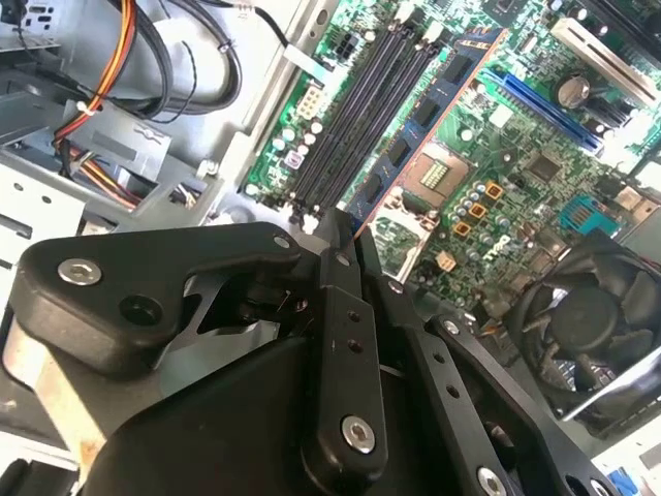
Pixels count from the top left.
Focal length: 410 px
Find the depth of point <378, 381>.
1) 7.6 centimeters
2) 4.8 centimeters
1

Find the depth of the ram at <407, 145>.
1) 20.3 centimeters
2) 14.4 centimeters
2

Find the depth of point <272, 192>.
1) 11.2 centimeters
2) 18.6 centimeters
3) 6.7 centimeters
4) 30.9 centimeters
4

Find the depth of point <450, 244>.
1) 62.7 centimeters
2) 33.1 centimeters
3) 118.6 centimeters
2

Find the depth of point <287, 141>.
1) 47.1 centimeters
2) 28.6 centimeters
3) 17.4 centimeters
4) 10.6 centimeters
2

